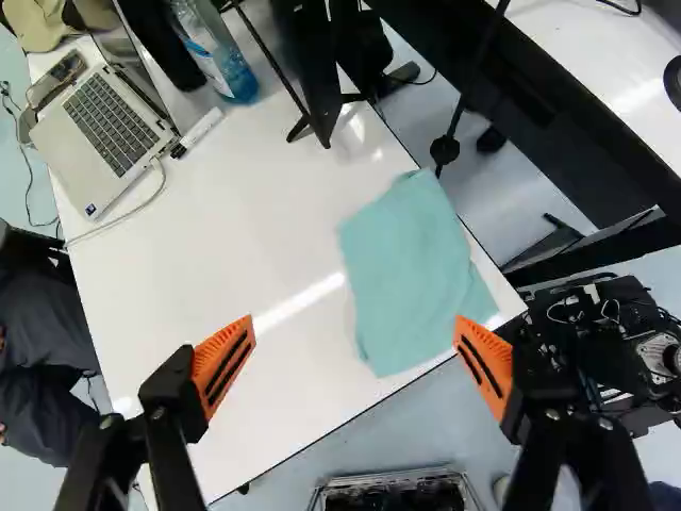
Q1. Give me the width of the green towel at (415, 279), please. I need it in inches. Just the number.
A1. 6.5

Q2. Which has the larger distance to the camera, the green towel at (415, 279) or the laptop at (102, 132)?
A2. laptop

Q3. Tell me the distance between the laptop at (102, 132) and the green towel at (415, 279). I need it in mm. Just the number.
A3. 636

